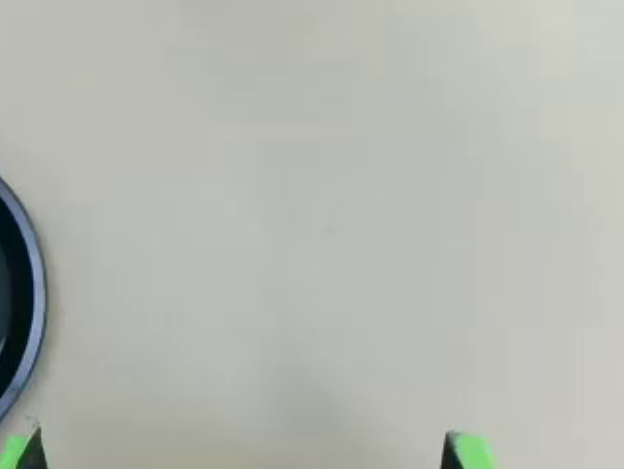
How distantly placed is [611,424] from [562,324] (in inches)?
1.96

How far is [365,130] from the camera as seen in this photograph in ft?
0.902

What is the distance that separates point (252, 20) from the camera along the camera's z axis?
0.273 meters

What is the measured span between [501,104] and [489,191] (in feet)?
0.130

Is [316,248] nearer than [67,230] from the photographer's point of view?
No

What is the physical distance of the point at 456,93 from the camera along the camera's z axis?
11.35 inches

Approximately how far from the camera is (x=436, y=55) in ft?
0.951

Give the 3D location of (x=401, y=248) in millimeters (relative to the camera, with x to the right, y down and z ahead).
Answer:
(34, 5, 269)

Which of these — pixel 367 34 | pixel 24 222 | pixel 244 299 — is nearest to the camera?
pixel 24 222

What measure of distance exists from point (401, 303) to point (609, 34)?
0.175m

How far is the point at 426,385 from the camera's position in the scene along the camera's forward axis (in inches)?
10.28

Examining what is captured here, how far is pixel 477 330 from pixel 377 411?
51 mm

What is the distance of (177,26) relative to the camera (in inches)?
10.44

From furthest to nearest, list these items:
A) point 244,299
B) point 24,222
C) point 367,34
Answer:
point 367,34, point 244,299, point 24,222

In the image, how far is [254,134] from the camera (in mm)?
264

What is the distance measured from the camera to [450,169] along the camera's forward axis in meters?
0.281

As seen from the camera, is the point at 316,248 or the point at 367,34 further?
the point at 367,34

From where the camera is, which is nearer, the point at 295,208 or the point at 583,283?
the point at 295,208

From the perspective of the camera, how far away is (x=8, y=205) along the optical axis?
0.744 feet

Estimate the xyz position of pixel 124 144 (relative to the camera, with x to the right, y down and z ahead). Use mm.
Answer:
(-68, -33, 251)

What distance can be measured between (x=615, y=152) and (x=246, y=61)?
17.0 cm

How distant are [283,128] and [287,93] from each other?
1.5cm

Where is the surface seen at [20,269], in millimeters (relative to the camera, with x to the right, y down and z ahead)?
(-99, 12, 228)
